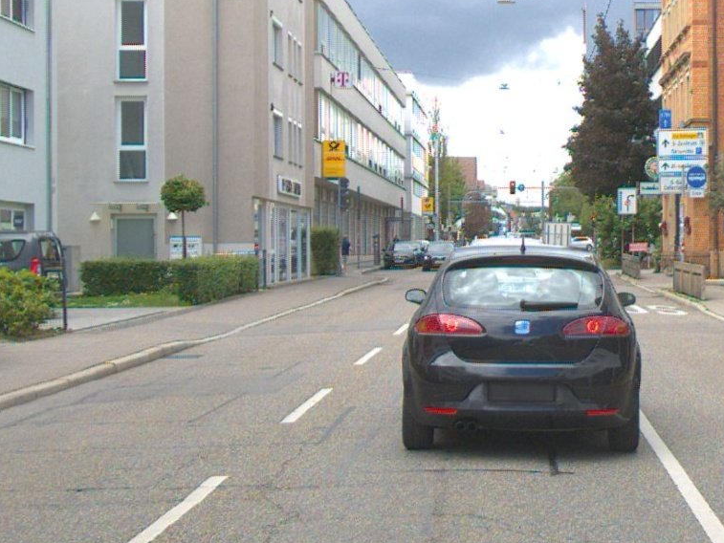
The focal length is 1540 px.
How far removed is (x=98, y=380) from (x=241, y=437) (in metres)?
6.49

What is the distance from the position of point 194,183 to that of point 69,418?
2794 cm

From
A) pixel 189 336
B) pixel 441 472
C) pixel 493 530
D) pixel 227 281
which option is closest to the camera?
pixel 493 530

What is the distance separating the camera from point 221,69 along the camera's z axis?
149 feet

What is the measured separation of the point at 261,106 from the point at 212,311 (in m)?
13.3

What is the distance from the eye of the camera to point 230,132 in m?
45.2

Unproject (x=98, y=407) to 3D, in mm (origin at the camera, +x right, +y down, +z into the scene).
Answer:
(-2603, 1289, 15900)

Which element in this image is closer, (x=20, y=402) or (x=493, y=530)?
(x=493, y=530)

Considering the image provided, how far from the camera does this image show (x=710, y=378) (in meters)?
17.1

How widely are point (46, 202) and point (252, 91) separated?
7.62 metres

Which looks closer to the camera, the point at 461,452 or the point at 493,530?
the point at 493,530

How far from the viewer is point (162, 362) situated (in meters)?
21.4

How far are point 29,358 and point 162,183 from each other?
84.2ft

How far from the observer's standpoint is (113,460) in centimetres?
1157

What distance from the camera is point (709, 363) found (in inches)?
752

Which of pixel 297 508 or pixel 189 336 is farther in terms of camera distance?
pixel 189 336

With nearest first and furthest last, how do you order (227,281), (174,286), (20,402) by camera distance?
1. (20,402)
2. (227,281)
3. (174,286)

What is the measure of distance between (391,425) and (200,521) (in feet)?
14.0

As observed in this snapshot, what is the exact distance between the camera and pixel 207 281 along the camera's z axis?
3592 cm

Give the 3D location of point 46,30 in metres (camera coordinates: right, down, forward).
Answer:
(-7.89, -5.83, 40.22)

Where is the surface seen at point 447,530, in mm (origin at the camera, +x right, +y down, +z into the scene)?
(444, 1282, 8082)

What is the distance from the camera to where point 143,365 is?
21.1 m

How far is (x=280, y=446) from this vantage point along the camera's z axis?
1181 centimetres
